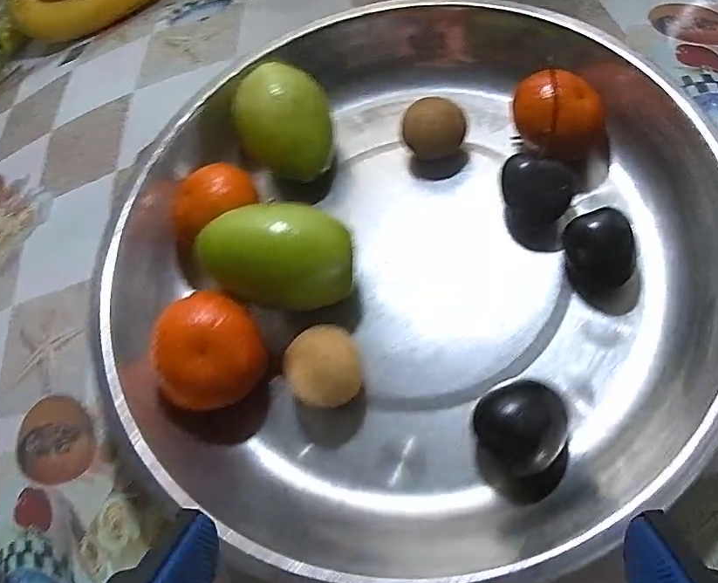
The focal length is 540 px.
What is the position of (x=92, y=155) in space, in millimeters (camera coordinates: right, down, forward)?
(-153, -82, 275)

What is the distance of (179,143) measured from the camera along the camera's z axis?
0.709 ft

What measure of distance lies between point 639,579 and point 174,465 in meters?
0.136

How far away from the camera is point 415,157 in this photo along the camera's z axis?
21.7cm

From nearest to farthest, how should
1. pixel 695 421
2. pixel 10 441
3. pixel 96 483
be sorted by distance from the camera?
pixel 695 421, pixel 96 483, pixel 10 441

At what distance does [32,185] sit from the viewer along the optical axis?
285mm

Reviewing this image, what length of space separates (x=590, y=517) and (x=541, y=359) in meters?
0.059

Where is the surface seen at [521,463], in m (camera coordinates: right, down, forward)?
(0.046, 0.049, 0.142)

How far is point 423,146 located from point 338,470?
12.4 cm

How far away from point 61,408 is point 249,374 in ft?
0.351

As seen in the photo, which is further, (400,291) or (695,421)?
(400,291)

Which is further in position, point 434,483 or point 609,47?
point 609,47

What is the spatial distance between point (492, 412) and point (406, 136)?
0.373ft

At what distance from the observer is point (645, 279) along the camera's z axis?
0.170 m

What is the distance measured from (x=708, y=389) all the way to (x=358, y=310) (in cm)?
12.1

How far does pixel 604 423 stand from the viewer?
153 mm

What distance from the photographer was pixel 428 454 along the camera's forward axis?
0.165 meters

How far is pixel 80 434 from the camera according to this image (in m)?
0.201

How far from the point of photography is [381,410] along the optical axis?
17.5 centimetres

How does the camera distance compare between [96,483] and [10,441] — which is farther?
[10,441]

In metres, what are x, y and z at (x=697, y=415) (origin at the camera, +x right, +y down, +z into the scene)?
(0.093, 0.032, 0.123)

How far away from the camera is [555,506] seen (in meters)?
0.141

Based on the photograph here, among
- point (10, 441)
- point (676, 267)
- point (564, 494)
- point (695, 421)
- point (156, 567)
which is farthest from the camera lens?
point (10, 441)
